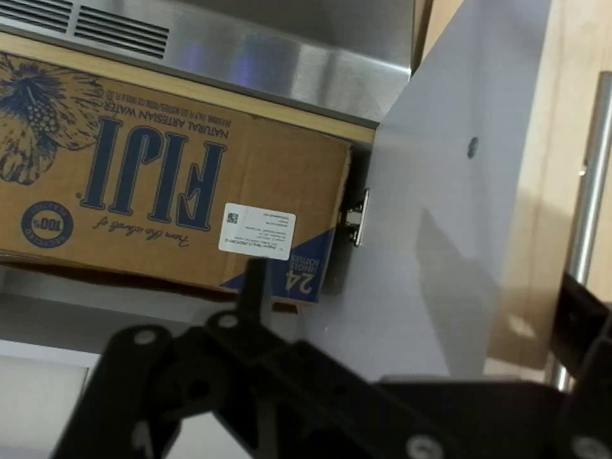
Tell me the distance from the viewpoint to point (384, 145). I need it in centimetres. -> ~42.3 centimetres.
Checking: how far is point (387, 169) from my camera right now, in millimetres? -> ~383 millimetres.
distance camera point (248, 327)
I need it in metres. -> ~0.113 metres.
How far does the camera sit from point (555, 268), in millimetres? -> ~136 millimetres.
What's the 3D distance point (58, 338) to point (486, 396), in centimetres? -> ~57.8 centimetres.
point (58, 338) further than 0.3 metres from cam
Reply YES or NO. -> YES.
